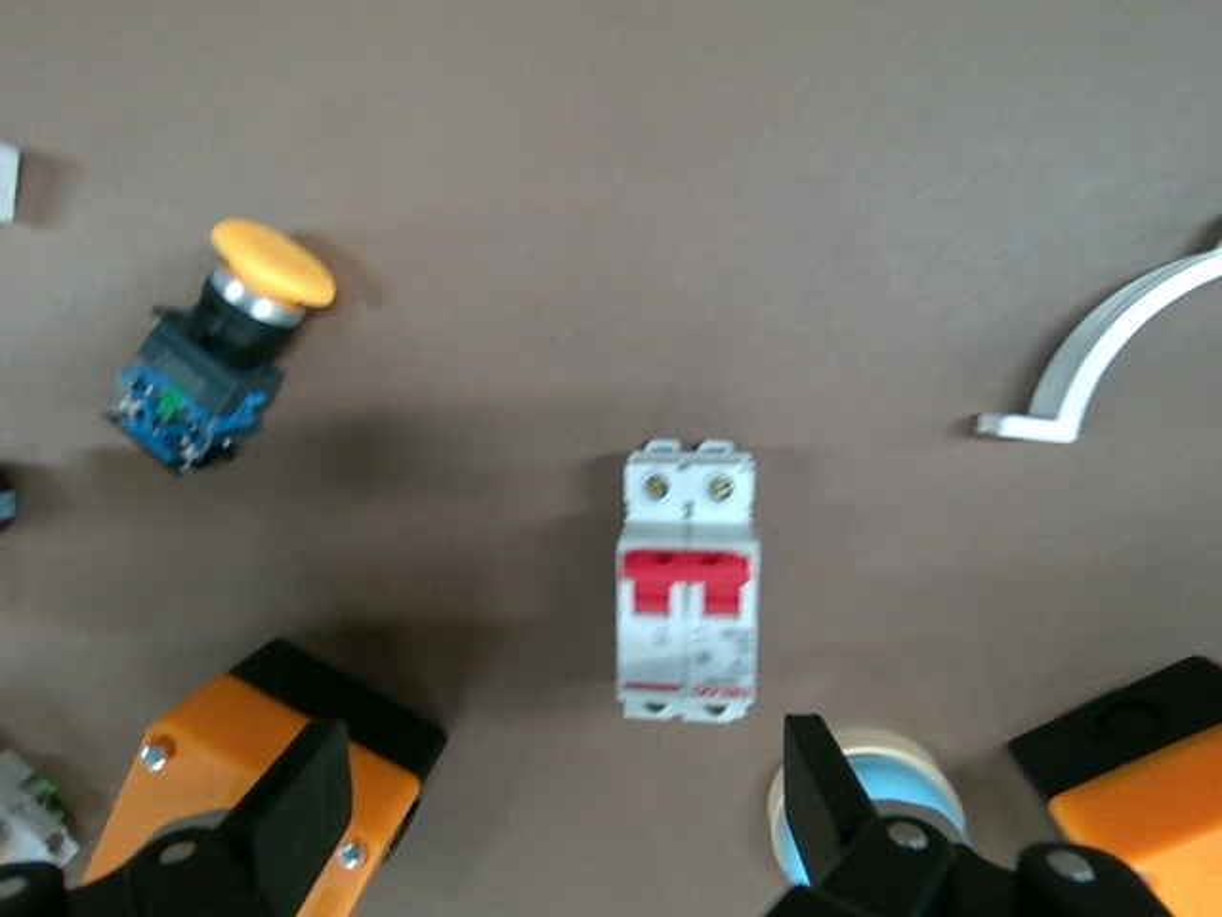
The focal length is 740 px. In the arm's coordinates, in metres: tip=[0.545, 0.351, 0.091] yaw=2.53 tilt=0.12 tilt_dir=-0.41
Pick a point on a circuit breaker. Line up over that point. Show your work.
Circuit breaker: at (688, 583)
Where the gripper would land: (615, 593)
Error right in the image ≈ 0.027 m
Error up in the image ≈ 0.026 m
Image right, in the arm's axes = (cos(yaw), sin(yaw)) = (cos(2.53), sin(2.53)) = (-0.819, 0.574)
Image up, in the arm's axes = (-sin(yaw), cos(yaw)) = (-0.574, -0.819)
Move = error right × image right + error up × image up = 0.027 × (-0.819, 0.574) + 0.026 × (-0.574, -0.819) = (-0.037, -0.006) m
Goal = tip + move = (0.545, 0.351) + (-0.037, -0.006) = (0.508, 0.345) m
Distance to move = √((-0.037)² + (-0.006)²) = 0.037 m
Lined up before the move (within 0.02 m)? 0.037 ≥ 0.02, so no
